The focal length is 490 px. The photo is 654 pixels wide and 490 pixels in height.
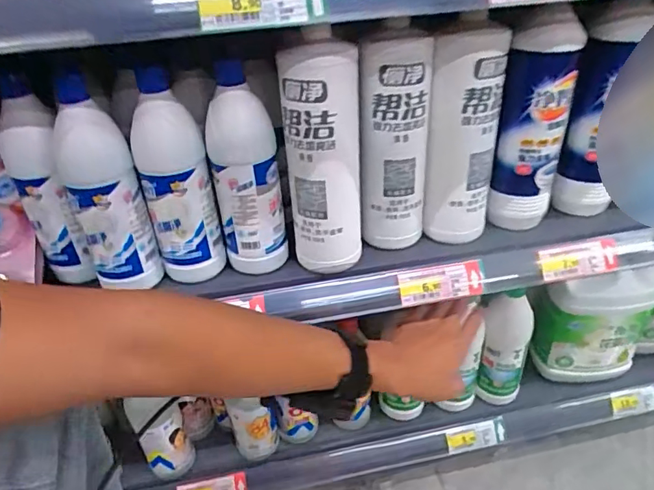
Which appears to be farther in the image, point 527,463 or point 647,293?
point 527,463

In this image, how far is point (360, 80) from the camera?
455 millimetres

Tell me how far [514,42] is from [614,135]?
18.4cm

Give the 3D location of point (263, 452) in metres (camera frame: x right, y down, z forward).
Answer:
(-0.088, 0.288, 0.678)

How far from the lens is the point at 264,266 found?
52.8cm

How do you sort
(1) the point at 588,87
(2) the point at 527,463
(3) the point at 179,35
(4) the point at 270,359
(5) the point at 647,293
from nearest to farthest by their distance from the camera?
(3) the point at 179,35 → (4) the point at 270,359 → (1) the point at 588,87 → (5) the point at 647,293 → (2) the point at 527,463

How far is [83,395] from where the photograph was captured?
0.330 meters

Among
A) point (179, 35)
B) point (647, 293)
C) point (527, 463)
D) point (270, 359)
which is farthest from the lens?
point (527, 463)

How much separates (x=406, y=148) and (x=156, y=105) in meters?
0.240

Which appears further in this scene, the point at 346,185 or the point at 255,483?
the point at 255,483

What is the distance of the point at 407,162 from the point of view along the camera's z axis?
0.499 m

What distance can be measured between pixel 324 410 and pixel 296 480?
11.18 inches

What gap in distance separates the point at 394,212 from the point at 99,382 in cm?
32.8

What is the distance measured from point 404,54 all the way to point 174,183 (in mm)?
243

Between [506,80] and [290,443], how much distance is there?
1.822ft

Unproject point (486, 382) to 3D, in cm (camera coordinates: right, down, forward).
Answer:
(23.4, 20.1, 71.7)

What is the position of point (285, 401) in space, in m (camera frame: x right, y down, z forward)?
(-0.056, 0.208, 0.652)

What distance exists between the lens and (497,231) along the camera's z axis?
580mm

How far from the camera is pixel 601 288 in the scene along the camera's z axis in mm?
651

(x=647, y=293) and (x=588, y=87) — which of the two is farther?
(x=647, y=293)

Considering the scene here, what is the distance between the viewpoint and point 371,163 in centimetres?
49.7

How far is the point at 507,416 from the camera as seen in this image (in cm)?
74.6

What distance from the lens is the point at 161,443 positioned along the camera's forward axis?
0.628m
